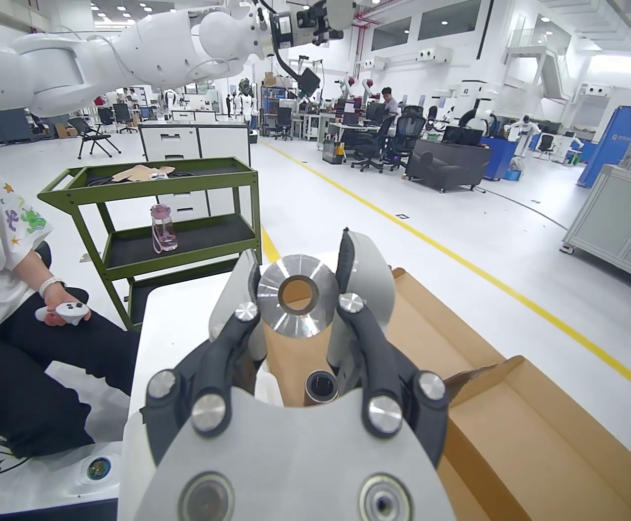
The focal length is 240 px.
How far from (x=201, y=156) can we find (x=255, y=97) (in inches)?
187.52

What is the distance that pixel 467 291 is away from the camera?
150.3 cm

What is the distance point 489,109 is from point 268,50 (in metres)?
3.49

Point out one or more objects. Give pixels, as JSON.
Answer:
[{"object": "silver metal ring", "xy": [297, 296]}, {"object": "held ring", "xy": [271, 297]}]

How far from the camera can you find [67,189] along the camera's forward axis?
693 millimetres

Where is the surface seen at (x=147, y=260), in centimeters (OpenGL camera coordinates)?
(-64.7, -4.3, -94.2)

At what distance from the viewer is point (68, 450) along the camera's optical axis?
0.50 meters

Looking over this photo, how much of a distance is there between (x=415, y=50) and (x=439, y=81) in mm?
997

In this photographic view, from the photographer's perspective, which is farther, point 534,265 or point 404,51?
point 404,51

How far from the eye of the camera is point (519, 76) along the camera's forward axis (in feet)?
12.87

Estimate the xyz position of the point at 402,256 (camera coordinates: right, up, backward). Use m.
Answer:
(0.742, -0.052, -1.832)

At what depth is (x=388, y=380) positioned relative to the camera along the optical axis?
6.5 cm

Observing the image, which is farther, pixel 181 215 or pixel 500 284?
pixel 181 215

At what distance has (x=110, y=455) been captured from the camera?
1.592 ft

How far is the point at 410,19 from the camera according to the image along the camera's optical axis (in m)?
4.87

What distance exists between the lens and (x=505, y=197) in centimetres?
312.9

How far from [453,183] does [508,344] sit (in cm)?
263.7

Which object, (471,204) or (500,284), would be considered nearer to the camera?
(500,284)
